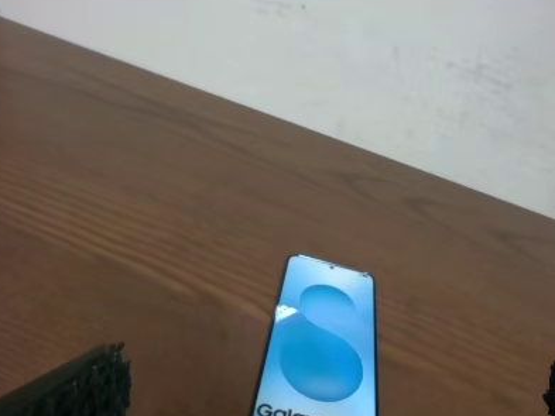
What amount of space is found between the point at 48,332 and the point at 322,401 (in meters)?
0.163

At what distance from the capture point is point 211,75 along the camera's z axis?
2.048ft

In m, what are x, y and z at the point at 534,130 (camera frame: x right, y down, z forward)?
(0.322, -0.098, 0.535)

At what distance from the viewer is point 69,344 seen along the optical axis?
27.9 centimetres

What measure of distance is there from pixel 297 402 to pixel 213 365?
0.056 m

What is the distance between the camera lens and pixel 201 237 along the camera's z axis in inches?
15.06

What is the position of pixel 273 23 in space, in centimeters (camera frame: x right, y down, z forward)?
(-0.3, -22.7, 56.9)

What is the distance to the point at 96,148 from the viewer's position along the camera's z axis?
1.499 ft

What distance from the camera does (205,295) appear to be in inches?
13.08

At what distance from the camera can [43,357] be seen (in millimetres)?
269

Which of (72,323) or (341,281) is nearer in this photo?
(72,323)

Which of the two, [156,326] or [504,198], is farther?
[504,198]

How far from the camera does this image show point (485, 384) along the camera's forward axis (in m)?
0.315

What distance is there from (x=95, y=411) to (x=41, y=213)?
1.025 feet

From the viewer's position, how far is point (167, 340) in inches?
11.58

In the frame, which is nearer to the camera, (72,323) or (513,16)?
(72,323)

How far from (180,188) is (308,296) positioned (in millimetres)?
167

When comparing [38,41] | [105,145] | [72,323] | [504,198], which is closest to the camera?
[72,323]

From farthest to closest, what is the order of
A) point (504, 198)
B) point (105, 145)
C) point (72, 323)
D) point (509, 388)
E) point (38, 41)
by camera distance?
point (38, 41) → point (504, 198) → point (105, 145) → point (509, 388) → point (72, 323)

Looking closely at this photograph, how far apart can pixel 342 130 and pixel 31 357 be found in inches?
17.48

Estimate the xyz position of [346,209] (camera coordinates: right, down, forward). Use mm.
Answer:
(73, 1, 471)

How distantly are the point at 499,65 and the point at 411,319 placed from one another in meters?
0.341

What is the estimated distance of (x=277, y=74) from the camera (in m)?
0.597
